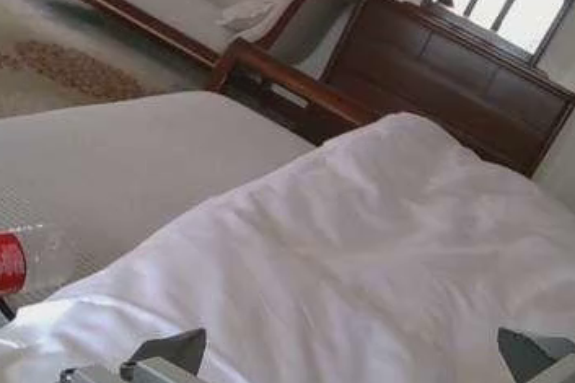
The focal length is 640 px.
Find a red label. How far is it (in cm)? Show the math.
Pixel: (2, 246)
Endpoints: (0, 233), (10, 293)
Size in pixels = √((10 - 0)² + (293 - 233)²) = 61 px
Physical size ≈ 5.6 cm
Depth = focal length · physical size / size in pixels = 640 · 5.6 / 61 = 58.8 cm
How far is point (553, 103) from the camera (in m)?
3.03
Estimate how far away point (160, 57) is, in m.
3.55
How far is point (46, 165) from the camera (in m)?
0.93
